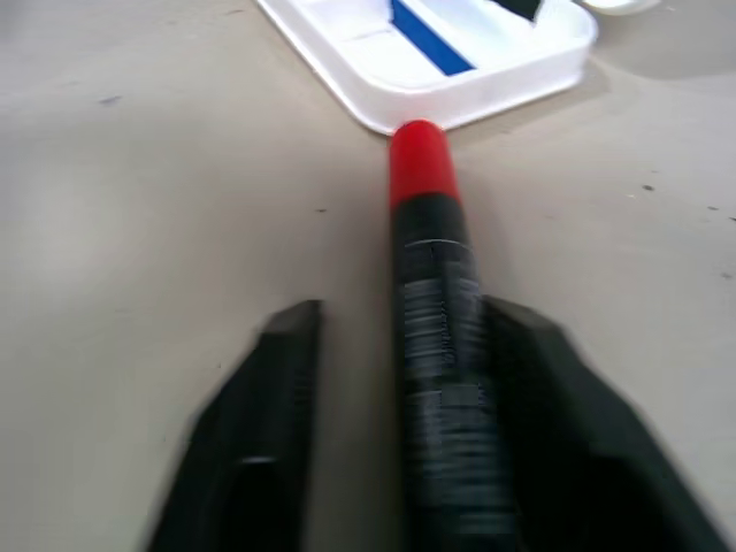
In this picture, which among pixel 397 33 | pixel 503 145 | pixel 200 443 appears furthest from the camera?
pixel 397 33

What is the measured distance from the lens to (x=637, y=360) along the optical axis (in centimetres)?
9.8

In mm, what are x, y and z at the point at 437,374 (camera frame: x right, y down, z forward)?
(13, 17, 78)

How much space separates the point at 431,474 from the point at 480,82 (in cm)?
11.1

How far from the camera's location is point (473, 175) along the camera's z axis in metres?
0.131

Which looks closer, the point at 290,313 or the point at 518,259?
the point at 290,313

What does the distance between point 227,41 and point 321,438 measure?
0.163m

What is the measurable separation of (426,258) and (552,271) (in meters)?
0.039

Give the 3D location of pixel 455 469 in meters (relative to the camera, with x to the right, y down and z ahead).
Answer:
(0.014, 0.030, 0.069)

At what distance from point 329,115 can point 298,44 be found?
40 millimetres

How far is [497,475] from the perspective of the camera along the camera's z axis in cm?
6.9

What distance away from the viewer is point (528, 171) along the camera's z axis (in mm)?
132

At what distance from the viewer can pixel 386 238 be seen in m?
0.118

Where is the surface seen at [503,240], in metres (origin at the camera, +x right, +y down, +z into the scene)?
(0.037, -0.009, 0.118)

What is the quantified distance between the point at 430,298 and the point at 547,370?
0.027m

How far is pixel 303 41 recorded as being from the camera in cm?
16.3

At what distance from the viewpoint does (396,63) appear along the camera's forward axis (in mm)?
162

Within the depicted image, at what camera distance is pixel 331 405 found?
0.298 feet

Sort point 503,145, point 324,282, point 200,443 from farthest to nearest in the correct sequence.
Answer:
point 503,145, point 324,282, point 200,443

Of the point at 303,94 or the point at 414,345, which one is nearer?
the point at 414,345

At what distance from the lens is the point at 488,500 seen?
66mm

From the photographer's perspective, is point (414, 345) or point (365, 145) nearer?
point (414, 345)
